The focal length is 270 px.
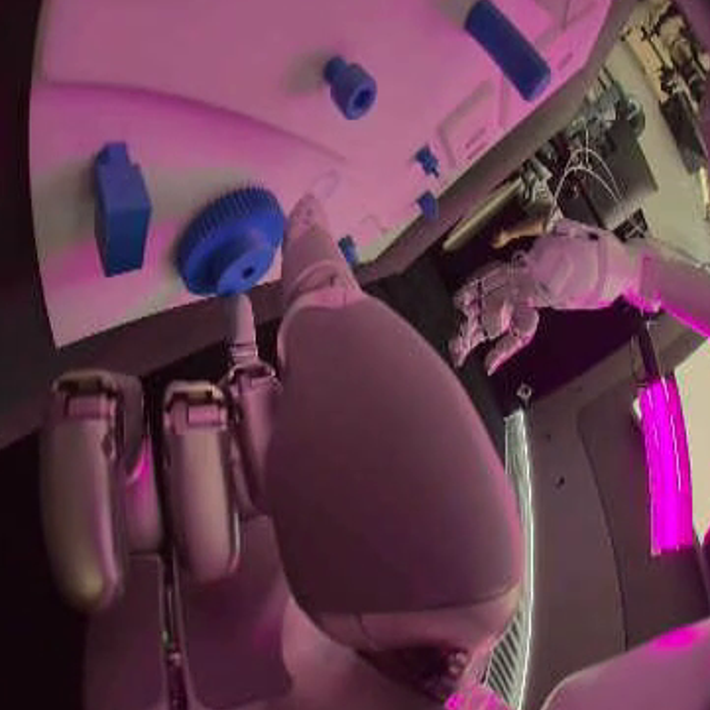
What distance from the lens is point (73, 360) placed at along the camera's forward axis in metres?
0.096

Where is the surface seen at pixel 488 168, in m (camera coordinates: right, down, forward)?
(0.225, -0.238, 0.367)

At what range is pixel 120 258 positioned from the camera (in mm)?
53

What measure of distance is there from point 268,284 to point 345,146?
0.446ft

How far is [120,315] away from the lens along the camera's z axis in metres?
0.107

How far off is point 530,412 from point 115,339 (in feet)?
10.535

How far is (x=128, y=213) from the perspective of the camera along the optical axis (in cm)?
4.6

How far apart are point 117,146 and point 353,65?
0.243 feet

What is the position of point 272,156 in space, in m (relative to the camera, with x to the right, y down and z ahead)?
(-0.034, -0.072, 0.101)

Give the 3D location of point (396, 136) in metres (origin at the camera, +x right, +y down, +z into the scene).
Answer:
(0.031, -0.113, 0.151)

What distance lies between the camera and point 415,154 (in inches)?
7.53

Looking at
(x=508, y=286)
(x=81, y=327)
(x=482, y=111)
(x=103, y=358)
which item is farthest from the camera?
(x=508, y=286)

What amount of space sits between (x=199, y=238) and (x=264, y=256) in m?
0.035

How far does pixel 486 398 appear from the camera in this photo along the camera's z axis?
7.375ft

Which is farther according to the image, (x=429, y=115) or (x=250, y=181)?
(x=429, y=115)

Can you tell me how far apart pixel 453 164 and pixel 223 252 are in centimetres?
26.4

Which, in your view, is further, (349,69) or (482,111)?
(482,111)

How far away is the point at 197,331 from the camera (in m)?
0.206

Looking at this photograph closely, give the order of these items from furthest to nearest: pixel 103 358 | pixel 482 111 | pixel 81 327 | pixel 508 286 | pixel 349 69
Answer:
pixel 508 286 → pixel 482 111 → pixel 103 358 → pixel 81 327 → pixel 349 69

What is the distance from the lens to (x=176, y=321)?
16.5 centimetres

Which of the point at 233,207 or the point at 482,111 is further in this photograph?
the point at 482,111

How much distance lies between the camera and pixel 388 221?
0.964 ft

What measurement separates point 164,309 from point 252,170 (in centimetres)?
9.5
